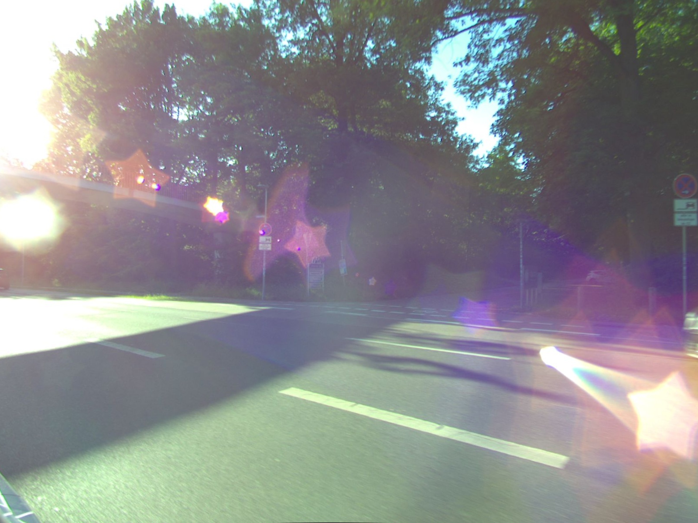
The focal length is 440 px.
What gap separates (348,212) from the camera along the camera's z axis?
77.3ft

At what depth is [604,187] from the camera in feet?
52.5

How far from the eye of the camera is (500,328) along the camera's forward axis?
371 inches

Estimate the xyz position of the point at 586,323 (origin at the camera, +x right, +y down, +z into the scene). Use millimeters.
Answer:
(5914, 1504, 11054)

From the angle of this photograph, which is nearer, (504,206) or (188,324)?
(188,324)

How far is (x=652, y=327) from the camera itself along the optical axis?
33.5 ft

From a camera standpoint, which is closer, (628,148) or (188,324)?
(188,324)

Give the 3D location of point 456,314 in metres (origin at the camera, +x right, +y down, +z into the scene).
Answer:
(3.24, 1.56, 13.33)

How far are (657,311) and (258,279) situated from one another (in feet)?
62.7

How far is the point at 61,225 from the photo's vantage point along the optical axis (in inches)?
1707

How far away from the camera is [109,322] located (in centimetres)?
1187

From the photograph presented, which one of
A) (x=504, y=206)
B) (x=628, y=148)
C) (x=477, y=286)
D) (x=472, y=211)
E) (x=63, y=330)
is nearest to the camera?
(x=63, y=330)

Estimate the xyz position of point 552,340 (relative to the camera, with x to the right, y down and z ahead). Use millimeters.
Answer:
(3668, 1389, 7999)

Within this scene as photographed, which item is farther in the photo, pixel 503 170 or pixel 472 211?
pixel 503 170

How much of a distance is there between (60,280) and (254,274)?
85.9 ft

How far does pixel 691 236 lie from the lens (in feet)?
67.3

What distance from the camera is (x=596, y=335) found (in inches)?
333

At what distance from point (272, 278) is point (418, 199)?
15.2m

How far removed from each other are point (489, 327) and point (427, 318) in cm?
244

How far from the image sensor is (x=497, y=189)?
2212 inches

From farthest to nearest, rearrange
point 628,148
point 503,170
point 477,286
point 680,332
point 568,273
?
point 568,273, point 503,170, point 477,286, point 628,148, point 680,332

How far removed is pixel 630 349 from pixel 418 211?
93.8ft

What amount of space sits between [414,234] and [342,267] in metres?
11.5
